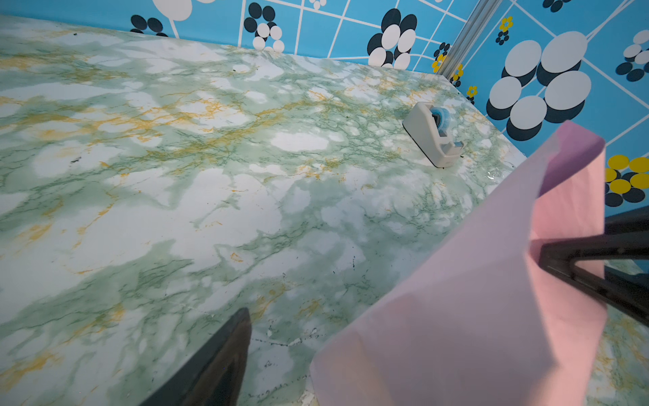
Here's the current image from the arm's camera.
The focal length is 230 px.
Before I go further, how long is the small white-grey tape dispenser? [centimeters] 11.7
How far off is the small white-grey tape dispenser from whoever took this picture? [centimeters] 40.1
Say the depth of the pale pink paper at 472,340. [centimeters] 7.7
